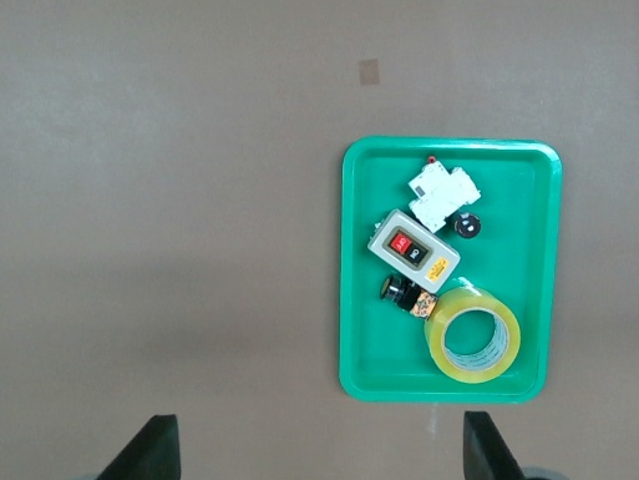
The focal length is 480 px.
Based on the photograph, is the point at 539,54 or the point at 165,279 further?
the point at 165,279

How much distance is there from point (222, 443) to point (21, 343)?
0.300m

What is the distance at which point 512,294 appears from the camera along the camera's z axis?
0.607 meters

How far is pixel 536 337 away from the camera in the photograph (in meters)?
0.592

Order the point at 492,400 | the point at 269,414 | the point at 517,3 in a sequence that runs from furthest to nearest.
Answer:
the point at 269,414
the point at 492,400
the point at 517,3

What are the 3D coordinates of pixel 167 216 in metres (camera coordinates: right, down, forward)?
(-0.193, -0.030, 0.632)

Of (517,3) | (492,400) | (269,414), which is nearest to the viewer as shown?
(517,3)

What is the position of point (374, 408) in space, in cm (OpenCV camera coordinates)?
(7.4, 22.6, 64.5)

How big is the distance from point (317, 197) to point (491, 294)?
0.820 feet

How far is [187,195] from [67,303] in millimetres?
219

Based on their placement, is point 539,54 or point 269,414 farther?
point 269,414

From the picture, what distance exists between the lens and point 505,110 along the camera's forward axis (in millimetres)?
580

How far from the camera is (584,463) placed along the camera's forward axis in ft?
2.071

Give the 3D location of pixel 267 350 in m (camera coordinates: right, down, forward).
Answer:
(-0.068, 0.147, 0.646)

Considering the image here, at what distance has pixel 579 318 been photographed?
23.89 inches

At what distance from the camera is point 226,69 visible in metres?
0.601

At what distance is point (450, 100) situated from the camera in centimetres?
58.4

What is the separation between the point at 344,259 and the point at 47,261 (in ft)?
1.279

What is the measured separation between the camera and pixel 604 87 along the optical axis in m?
0.566

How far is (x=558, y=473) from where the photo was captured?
25.04 inches

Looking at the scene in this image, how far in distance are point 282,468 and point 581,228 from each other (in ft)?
1.677

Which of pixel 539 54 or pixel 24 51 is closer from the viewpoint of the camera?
pixel 539 54

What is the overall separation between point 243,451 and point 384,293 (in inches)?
11.75
